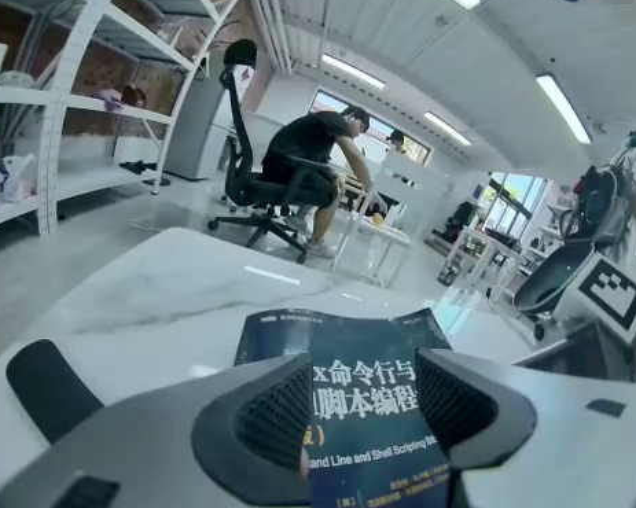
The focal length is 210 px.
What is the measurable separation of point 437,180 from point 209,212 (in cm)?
166.0

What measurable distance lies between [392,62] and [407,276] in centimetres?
333.1

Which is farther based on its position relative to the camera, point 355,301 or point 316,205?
point 316,205

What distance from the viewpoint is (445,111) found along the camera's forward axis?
2.752 metres

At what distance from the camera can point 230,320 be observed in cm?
22.0

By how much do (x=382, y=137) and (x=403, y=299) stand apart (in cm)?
497.1

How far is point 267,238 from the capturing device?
157.8cm

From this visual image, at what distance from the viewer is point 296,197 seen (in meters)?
1.221

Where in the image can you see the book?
[364,401]

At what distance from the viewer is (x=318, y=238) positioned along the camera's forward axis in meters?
1.535

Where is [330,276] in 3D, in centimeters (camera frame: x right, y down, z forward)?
(2.2, 4.2, 37.7)

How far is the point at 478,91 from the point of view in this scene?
1.905 m

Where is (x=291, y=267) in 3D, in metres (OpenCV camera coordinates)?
(-0.046, 0.023, 0.364)

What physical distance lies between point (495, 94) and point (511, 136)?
105.8 cm

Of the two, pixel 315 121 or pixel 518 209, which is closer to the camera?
pixel 315 121

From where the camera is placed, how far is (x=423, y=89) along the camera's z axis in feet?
8.346

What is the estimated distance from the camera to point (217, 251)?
327 mm

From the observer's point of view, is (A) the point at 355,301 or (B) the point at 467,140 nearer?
(A) the point at 355,301
